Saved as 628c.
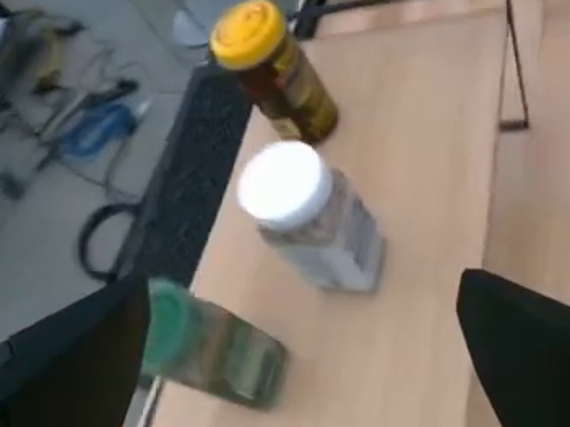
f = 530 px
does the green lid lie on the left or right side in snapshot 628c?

left

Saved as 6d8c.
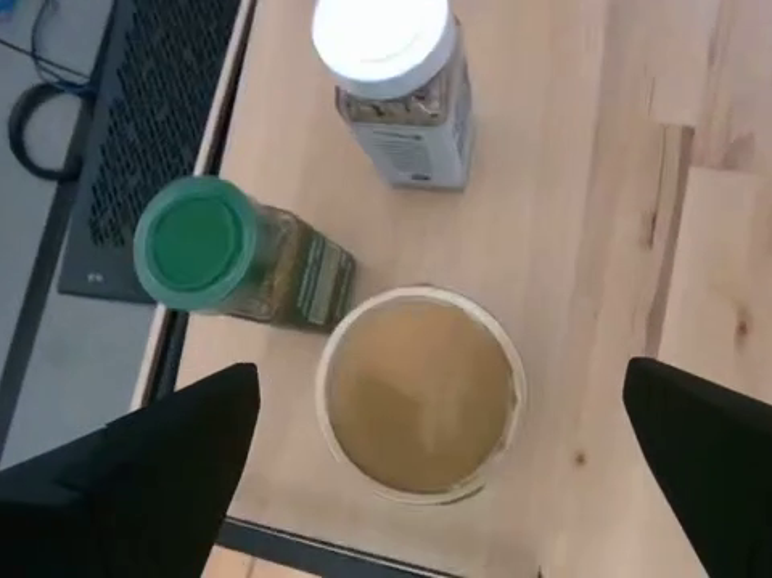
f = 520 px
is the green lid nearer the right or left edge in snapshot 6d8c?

left

